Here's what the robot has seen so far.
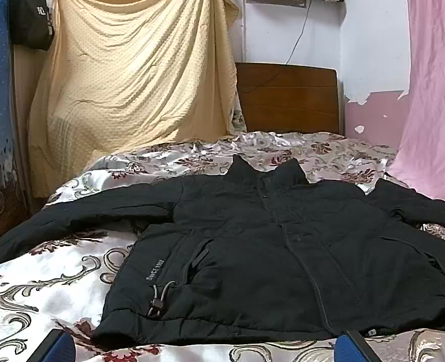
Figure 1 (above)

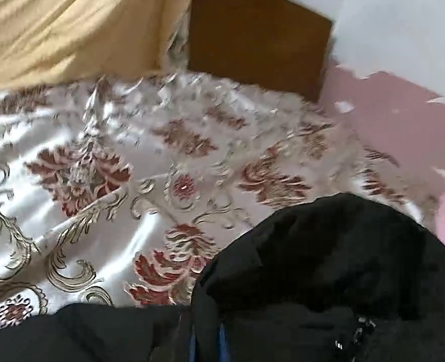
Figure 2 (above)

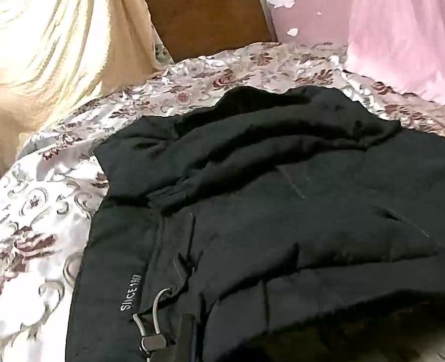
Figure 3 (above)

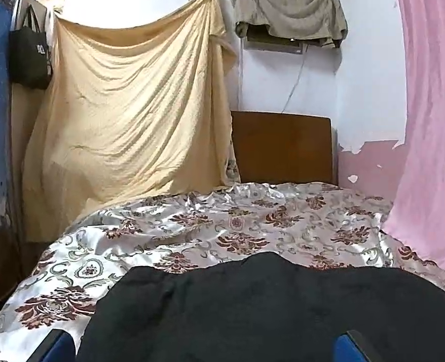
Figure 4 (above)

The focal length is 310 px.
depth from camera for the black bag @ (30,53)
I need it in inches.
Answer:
49.1
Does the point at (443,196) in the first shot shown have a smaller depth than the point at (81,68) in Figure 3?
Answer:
Yep.
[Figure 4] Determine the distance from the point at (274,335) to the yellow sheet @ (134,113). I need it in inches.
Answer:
61.7
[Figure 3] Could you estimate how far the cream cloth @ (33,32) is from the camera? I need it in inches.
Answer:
47.8
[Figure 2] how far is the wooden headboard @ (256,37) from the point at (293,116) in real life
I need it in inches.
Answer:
19.0
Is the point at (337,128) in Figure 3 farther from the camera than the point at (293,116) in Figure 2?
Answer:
Nope.
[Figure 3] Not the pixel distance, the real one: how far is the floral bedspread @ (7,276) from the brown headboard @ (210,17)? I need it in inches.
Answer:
73.4
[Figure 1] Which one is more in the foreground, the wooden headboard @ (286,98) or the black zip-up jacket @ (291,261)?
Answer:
black zip-up jacket
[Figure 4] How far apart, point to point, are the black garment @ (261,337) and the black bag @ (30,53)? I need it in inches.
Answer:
62.8
